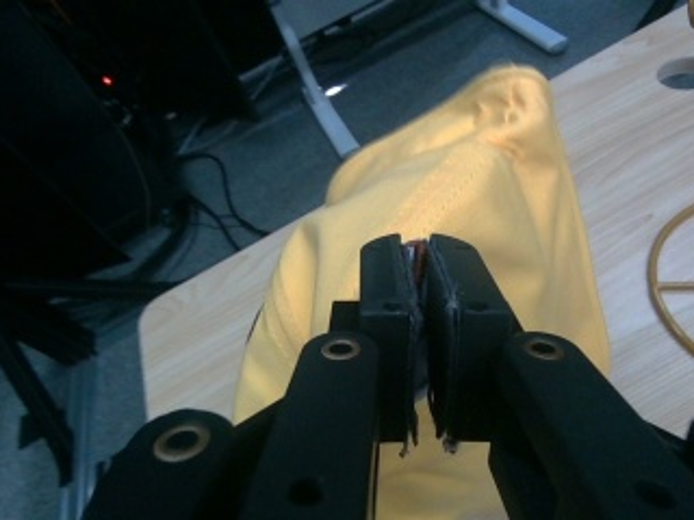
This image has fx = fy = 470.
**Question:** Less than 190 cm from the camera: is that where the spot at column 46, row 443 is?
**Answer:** yes

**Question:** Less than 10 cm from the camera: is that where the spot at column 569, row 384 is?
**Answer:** yes

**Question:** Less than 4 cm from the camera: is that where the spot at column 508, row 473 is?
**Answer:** no

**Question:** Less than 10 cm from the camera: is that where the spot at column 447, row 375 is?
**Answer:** yes

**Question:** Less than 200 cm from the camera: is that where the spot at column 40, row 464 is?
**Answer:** yes

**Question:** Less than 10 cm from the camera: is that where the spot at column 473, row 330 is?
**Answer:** yes

